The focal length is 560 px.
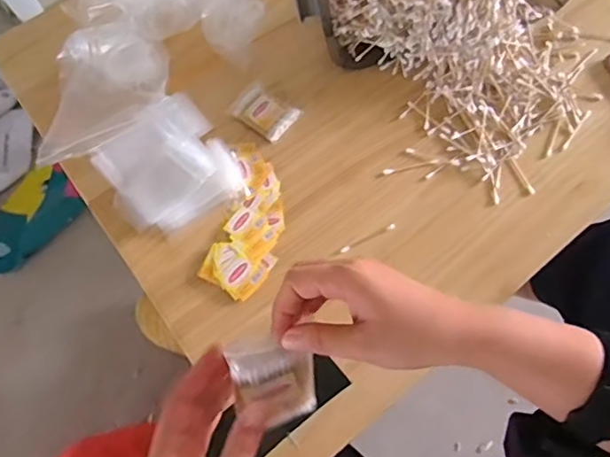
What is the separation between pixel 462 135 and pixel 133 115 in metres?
0.44

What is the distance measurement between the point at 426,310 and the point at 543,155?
1.447ft

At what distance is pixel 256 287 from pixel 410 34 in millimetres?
388

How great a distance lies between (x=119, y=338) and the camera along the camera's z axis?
46.98 inches

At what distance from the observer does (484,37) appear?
71.2 cm

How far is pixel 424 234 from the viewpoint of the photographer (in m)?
0.68

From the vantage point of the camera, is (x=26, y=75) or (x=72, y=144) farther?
(x=26, y=75)

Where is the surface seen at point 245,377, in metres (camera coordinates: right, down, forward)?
(-0.039, 0.102, 0.397)

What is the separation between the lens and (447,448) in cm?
104.8

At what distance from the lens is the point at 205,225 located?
2.320 feet

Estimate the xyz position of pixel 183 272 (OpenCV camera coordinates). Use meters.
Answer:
(-0.143, 0.051, 0.695)

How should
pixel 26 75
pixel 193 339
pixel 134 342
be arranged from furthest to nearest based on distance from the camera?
1. pixel 134 342
2. pixel 26 75
3. pixel 193 339

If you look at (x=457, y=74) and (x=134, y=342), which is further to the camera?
(x=134, y=342)

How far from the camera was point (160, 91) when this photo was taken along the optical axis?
704 mm

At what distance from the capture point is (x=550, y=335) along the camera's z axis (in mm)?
348

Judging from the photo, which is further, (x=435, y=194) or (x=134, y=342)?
(x=134, y=342)

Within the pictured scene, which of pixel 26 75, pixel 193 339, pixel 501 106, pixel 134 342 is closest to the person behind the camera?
pixel 193 339

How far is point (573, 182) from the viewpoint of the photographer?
0.69m

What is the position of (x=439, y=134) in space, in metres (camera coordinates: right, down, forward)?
(0.181, -0.127, 0.728)

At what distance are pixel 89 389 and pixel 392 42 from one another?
90.5cm

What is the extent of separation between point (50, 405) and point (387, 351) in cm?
103.5

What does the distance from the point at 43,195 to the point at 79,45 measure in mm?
666

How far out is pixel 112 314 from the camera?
1207 millimetres
